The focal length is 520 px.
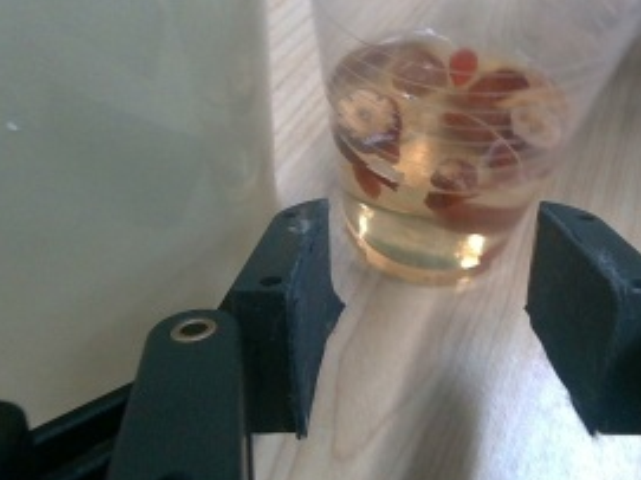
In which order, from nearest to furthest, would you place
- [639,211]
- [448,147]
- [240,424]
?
[240,424] < [448,147] < [639,211]

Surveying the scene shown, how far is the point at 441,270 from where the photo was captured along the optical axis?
135mm

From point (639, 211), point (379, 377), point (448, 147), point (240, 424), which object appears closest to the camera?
point (240, 424)

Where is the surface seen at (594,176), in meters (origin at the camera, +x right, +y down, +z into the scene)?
(0.090, -0.021, 0.157)

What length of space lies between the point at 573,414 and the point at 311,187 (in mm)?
97

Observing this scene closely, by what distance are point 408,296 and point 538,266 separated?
48 millimetres

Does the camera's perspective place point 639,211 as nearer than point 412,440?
No

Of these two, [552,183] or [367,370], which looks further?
[552,183]

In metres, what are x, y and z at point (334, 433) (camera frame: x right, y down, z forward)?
(0.004, 0.044, 0.119)

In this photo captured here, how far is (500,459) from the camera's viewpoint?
11.3 cm

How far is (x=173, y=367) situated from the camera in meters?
0.064

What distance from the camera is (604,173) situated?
6.22 inches

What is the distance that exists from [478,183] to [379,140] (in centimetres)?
2.4

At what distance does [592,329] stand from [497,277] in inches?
2.60

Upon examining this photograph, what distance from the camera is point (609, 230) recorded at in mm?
82

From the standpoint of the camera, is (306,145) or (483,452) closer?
(483,452)

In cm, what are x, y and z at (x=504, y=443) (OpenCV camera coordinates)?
(4.3, 4.7, 11.5)

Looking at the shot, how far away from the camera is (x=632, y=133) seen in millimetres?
167

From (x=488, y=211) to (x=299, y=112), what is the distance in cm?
8.9

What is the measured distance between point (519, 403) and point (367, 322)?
0.042 m

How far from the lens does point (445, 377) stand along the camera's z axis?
0.409ft

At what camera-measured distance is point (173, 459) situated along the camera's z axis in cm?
5.1

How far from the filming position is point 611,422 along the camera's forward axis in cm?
7.3
